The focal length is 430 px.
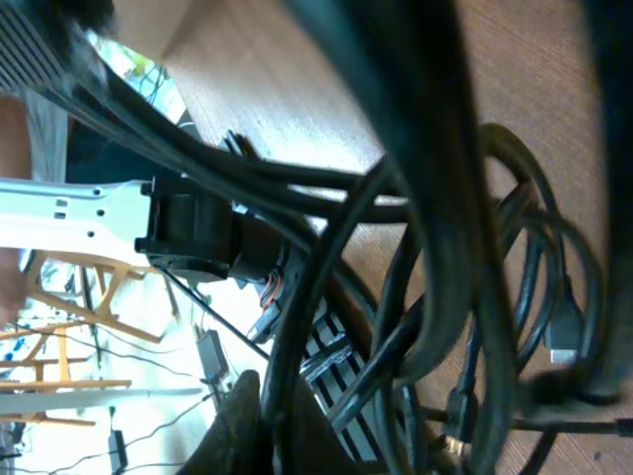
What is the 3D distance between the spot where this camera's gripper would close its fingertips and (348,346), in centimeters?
28.5

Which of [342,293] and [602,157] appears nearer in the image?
[602,157]

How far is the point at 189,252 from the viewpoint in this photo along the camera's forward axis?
12.91 inches

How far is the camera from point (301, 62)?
20.68 inches

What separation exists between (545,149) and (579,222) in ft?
0.20

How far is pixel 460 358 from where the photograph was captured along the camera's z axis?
333 mm

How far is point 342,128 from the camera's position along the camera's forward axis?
0.46 metres

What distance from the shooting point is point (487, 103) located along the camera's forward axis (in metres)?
0.36

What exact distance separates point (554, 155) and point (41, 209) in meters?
0.38

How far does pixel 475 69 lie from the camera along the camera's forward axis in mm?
374

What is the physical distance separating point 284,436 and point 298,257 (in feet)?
1.15

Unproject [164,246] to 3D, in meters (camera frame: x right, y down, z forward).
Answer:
(-0.119, 0.007, 0.324)

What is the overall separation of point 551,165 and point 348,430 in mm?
257

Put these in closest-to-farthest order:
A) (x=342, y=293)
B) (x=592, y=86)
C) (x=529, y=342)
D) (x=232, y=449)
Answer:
(x=232, y=449) < (x=529, y=342) < (x=592, y=86) < (x=342, y=293)

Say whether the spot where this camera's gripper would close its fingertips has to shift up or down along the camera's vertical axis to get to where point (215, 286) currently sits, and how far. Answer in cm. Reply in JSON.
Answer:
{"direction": "down", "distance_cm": 2.8}

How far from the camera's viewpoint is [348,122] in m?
0.46

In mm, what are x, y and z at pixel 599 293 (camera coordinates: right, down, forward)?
(179, 36, 288)

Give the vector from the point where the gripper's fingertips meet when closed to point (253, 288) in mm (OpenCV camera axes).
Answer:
(-63, 23, 392)

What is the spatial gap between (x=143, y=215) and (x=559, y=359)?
1.018ft

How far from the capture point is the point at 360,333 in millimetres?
390

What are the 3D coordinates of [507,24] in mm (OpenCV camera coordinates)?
(156, -175, 364)

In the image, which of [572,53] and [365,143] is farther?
[365,143]

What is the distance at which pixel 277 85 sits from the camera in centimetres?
54.6

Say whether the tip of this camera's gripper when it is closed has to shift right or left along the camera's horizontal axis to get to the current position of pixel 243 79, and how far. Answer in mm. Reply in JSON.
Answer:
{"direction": "left", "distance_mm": 96}

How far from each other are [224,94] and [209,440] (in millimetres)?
625

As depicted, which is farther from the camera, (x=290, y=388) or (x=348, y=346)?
(x=348, y=346)

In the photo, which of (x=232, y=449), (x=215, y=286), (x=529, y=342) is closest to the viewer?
(x=232, y=449)
